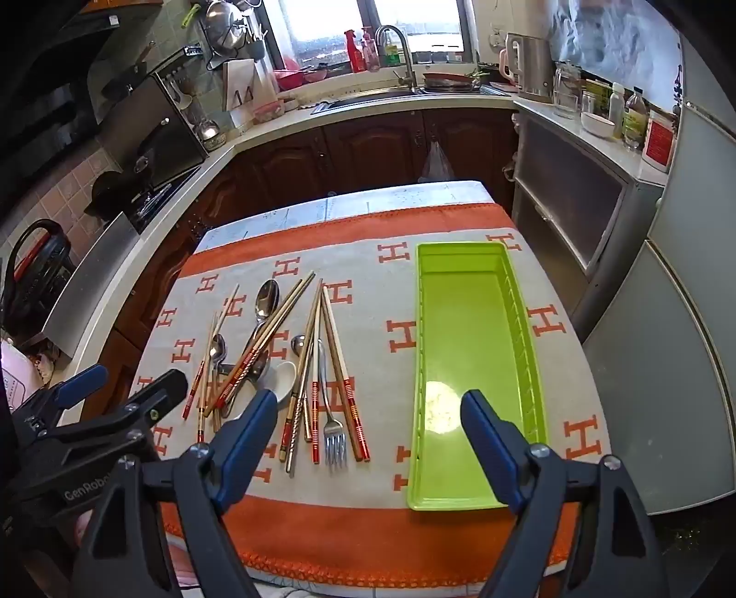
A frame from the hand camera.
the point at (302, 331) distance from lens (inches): 14.1
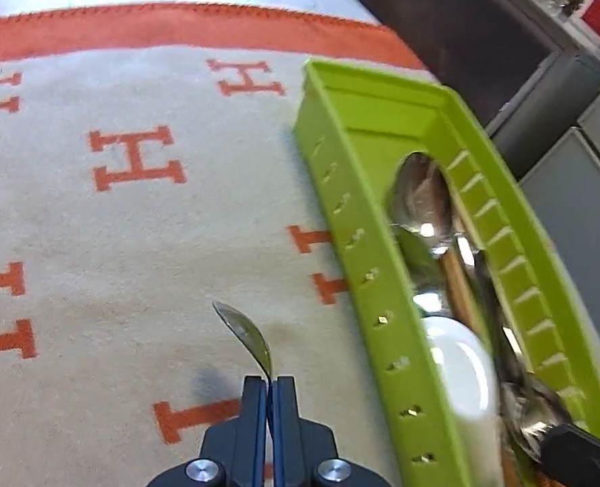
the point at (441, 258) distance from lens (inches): 8.5
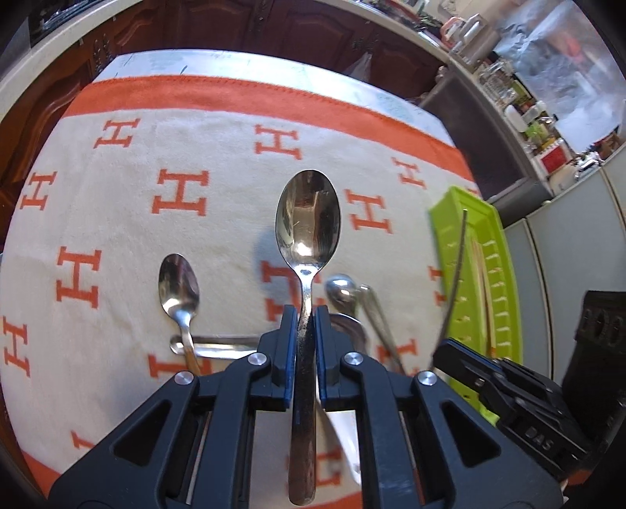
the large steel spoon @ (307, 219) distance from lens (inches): 5.6
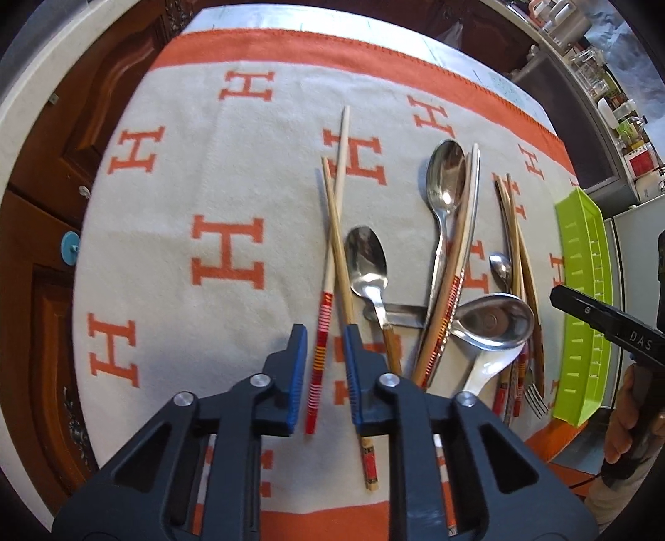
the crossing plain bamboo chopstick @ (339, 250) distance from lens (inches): 6.1
